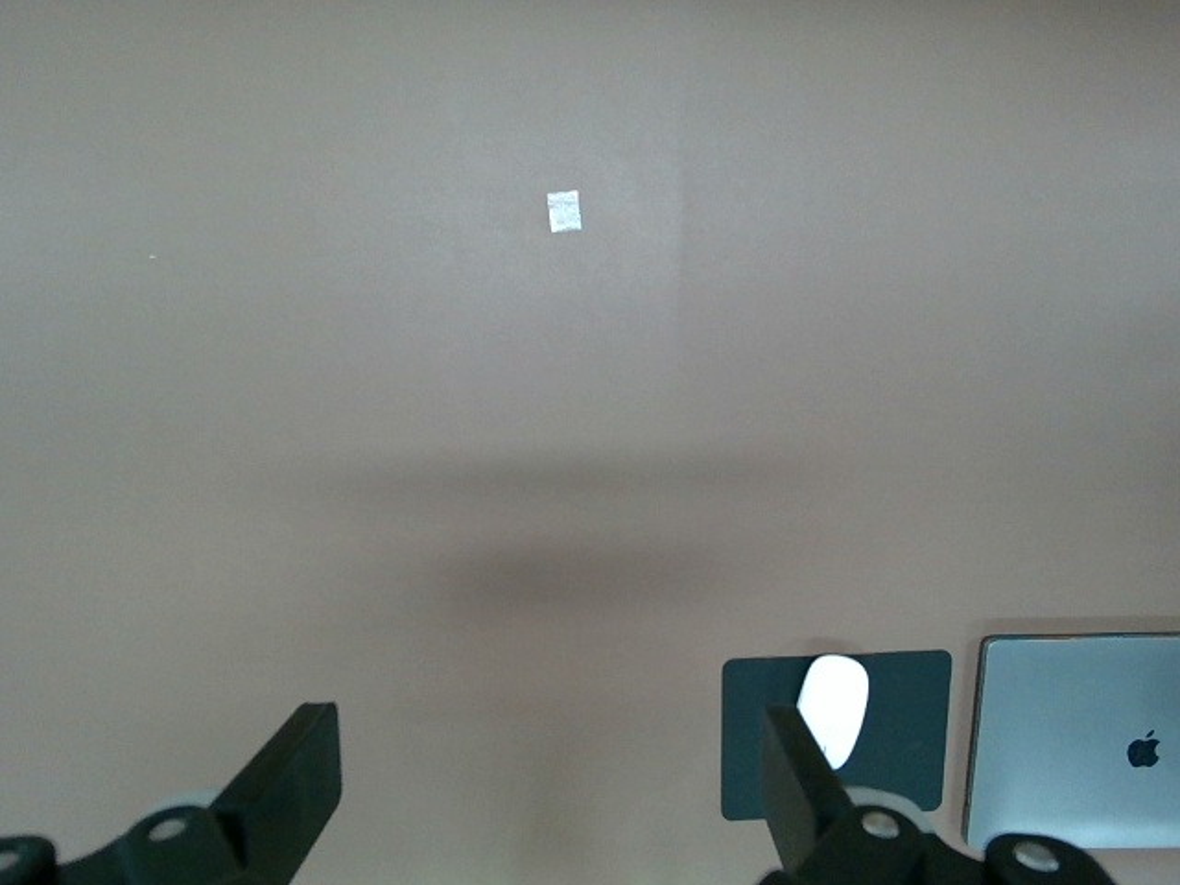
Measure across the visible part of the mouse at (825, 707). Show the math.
Physical size ≈ 5.9 cm
Opposite edges: (799, 699), (861, 720)
Size in the image = √((861 − 799)² + (720 − 699)²) = 65 px
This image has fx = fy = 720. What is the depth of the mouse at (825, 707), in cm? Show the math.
Distance from the camera = focal length × physical size / size in the image = 720 × 5.9 / 65 = 65.4 cm
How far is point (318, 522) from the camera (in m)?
0.597
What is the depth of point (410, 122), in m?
0.538
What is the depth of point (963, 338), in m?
0.581
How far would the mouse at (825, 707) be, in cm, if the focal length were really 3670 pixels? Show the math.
Distance from the camera = focal length × physical size / size in the image = 3670 × 5.9 / 65 = 333.1 cm
